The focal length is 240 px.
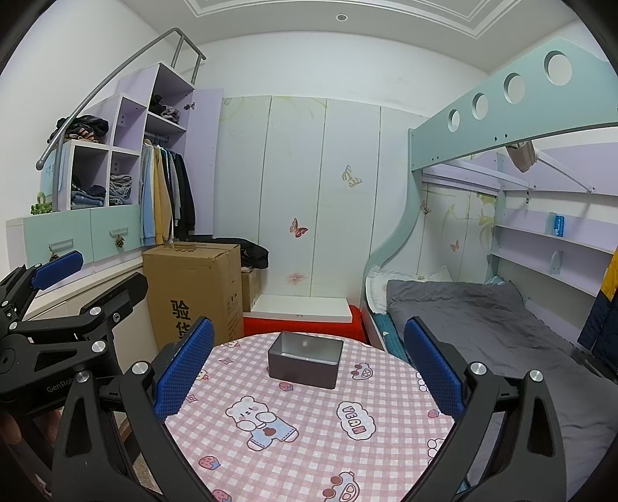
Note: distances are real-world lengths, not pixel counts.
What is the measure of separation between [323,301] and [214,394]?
130.4 cm

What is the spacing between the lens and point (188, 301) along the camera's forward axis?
3.264 ft

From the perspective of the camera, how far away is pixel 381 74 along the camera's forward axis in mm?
1409

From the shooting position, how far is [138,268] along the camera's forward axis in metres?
0.969

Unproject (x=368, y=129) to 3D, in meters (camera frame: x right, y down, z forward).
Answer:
(0.421, -0.855, 1.487)

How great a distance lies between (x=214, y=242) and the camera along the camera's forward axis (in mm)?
1556

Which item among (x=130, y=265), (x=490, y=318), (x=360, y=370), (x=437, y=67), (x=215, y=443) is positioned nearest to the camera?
(x=215, y=443)

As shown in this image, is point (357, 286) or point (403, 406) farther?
point (357, 286)

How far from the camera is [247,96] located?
1454 millimetres

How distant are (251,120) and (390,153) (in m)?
1.017

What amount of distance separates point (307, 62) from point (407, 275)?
5.890 feet

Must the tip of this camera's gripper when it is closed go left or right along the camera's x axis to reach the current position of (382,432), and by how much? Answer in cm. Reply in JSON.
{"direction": "right", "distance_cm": 12.5}

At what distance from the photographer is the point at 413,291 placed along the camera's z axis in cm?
136.5

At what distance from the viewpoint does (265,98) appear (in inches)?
57.46

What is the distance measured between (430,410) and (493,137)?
896 millimetres

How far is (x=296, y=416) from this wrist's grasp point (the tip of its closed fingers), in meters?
0.334

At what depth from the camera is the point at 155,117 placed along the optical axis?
1.033m

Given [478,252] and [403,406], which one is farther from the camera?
[478,252]

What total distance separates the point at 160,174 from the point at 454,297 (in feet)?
6.280

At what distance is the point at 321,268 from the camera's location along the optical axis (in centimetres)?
169.1

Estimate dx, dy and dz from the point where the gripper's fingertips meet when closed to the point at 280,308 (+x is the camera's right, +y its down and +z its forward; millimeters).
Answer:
(-176, 329, 1372)

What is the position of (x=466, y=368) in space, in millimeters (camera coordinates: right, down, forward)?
(58, 43, 65)

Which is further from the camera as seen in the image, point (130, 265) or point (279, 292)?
point (279, 292)

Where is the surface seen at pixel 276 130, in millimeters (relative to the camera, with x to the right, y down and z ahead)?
(-219, -840, 1507)

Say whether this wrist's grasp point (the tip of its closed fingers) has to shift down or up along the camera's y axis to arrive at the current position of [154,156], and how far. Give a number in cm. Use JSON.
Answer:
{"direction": "up", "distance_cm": 57.5}

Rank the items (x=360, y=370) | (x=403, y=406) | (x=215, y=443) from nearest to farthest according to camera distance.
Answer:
(x=215, y=443)
(x=403, y=406)
(x=360, y=370)

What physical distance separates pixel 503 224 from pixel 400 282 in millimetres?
1087
